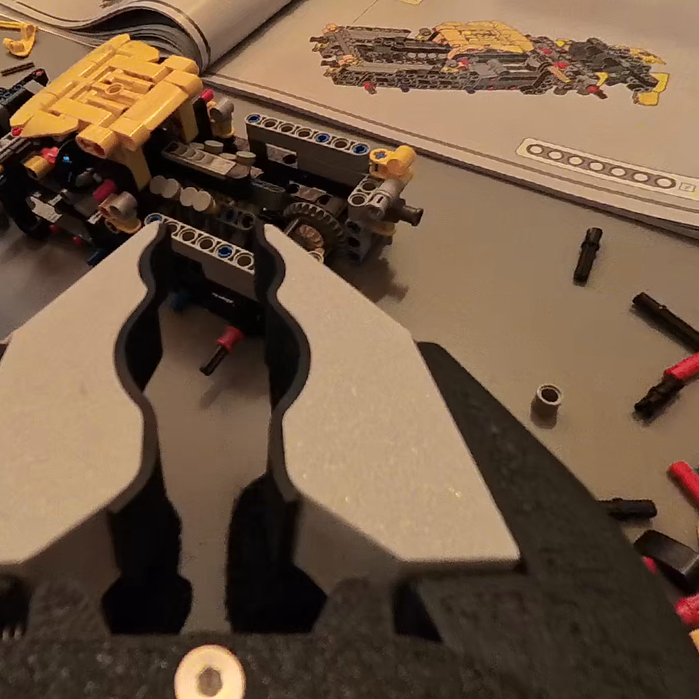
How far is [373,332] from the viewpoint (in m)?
0.101

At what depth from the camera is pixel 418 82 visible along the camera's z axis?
299mm

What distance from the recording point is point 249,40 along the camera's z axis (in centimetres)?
32.5

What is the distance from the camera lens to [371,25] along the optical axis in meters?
0.327

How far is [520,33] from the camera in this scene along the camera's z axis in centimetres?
32.1

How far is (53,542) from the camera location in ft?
0.202

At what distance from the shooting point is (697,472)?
19.4 cm

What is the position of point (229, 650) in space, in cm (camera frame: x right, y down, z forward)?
(-1.2, 2.7, 5.4)

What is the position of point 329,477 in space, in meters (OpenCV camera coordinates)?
(-0.004, 0.016, 0.076)

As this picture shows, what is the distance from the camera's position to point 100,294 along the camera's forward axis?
0.098 metres

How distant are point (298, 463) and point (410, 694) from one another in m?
0.029

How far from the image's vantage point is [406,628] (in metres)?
0.071

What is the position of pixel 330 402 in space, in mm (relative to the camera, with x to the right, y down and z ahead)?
(-4, 7, 86)
